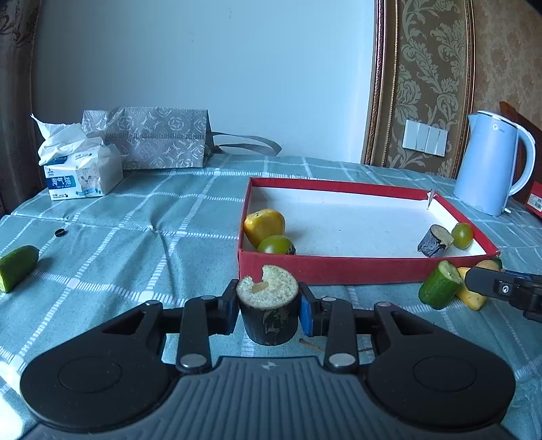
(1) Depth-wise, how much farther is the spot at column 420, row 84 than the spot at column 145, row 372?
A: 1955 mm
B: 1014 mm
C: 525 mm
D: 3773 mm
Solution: C
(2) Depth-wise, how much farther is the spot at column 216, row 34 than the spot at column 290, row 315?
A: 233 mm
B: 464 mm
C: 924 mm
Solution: B
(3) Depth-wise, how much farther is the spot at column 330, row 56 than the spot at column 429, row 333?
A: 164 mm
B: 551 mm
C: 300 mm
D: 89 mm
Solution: B
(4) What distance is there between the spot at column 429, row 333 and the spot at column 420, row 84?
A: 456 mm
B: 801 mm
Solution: B
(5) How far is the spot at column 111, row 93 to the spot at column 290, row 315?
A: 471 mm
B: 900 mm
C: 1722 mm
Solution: B
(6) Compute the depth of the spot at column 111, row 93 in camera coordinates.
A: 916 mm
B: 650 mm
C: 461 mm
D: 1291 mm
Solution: B
